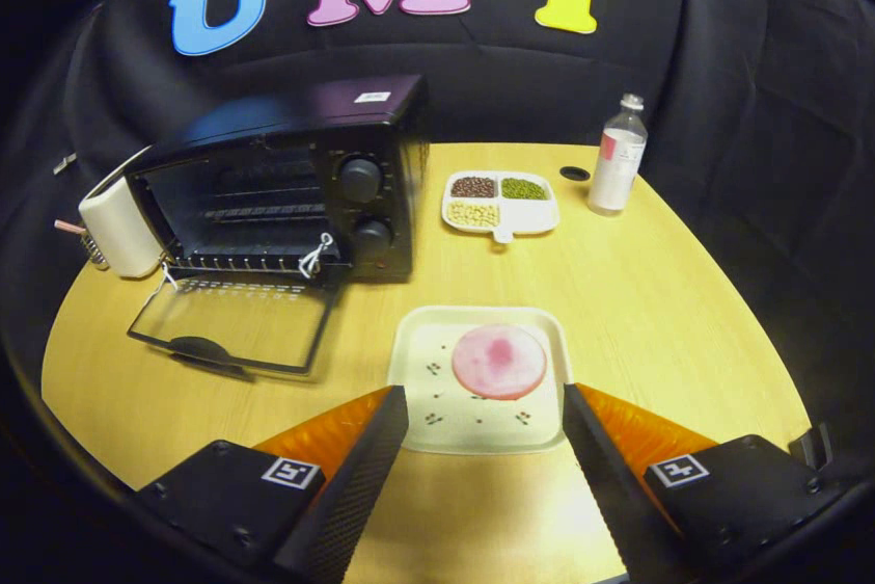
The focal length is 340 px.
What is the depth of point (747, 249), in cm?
69.5
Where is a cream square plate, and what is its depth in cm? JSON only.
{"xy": [481, 432], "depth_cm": 22.4}
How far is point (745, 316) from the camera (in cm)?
30.9
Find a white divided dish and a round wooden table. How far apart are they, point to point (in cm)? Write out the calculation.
White divided dish: at (499, 203), depth ≈ 45.2 cm
Round wooden table: at (662, 304), depth ≈ 32.8 cm
Offset across the image ≈ 22.2 cm
Depth offset = 45.2 − 32.8 = 12.4 cm
Distance = √(offset across the image² + depth offset²) = √(22.2² + 12.4²) = 25.4 cm
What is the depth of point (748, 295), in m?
0.69
